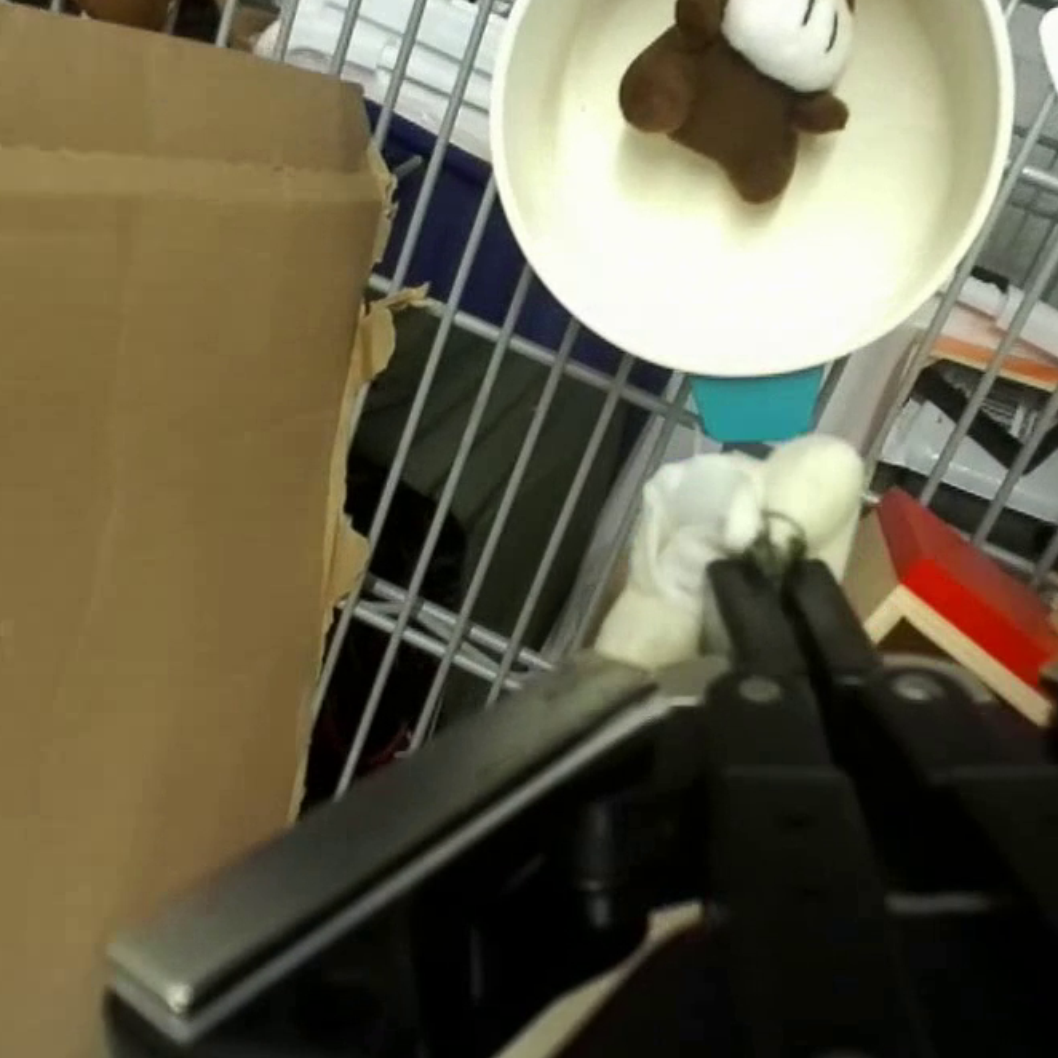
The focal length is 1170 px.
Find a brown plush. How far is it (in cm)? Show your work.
Pixel: (700, 99)
Endpoints: (674, 15), (837, 130)
Apparent span = √((837 - 674)² + (130 - 15)²) = 199 px
True span ≈ 5.2 cm
Depth = focal length · true span / apparent span = 1170 · 5.2 / 199 = 30.6 cm
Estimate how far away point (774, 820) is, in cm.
9.8
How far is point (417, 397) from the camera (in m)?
0.41
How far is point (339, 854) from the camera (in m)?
0.10
